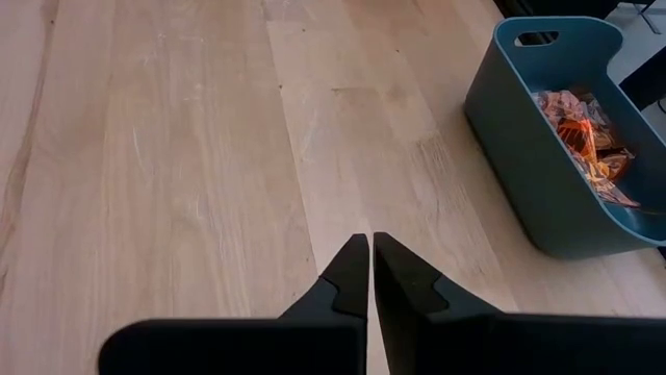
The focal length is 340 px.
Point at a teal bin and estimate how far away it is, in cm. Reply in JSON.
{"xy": [579, 227], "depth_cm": 22.4}
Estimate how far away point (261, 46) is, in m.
0.329
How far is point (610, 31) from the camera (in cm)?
30.2
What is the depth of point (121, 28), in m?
0.310
